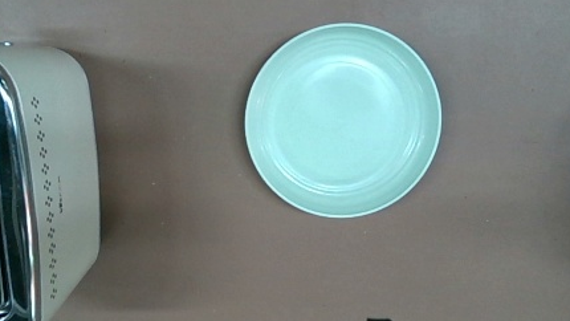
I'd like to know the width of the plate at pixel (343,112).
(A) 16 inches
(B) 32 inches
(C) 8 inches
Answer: C
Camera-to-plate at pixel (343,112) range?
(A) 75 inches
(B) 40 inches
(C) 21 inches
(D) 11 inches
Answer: C
